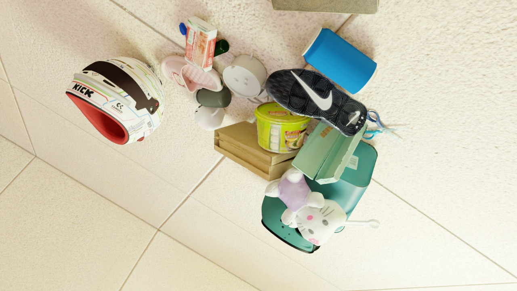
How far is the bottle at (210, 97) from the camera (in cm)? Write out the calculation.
Edge pixels: (193, 97), (231, 97)
Physical size parallel to the image plane ≈ 11.0 cm
Apparent size = 231 - 193 = 38 px
Focal length ≈ 370 px
Depth = focal length * physical size / apparent size = 370 * 11.0 / 38 = 107.1 cm
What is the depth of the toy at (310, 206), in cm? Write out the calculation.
Edge pixels: (271, 182), (332, 235)
Physical size parallel to the image plane ≈ 20.4 cm
Apparent size = sqrt((332 - 271)^2 + (235 - 182)^2) = 81 px
Depth = focal length * physical size / apparent size = 370 * 20.4 / 81 = 93.2 cm
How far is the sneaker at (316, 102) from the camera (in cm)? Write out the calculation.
Edge pixels: (269, 76), (366, 119)
Physical size parallel to the image plane ≈ 24.5 cm
Apparent size = sqrt((366 - 269)^2 + (119 - 76)^2) = 106 px
Depth = focal length * physical size / apparent size = 370 * 24.5 / 106 = 85.5 cm
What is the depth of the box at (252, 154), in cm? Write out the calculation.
Edge pixels: (218, 128), (287, 169)
Physical size parallel to the image plane ≈ 22.8 cm
Apparent size = sqrt((287 - 218)^2 + (169 - 128)^2) = 80 px
Depth = focal length * physical size / apparent size = 370 * 22.8 / 80 = 105.5 cm
